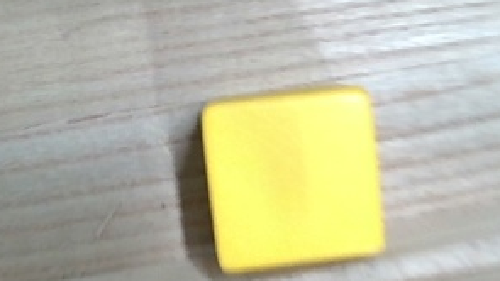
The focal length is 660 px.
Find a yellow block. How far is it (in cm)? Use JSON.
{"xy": [288, 154], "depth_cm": 19.9}
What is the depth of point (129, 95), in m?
0.233
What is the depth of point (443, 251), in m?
0.209
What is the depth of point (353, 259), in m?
0.210
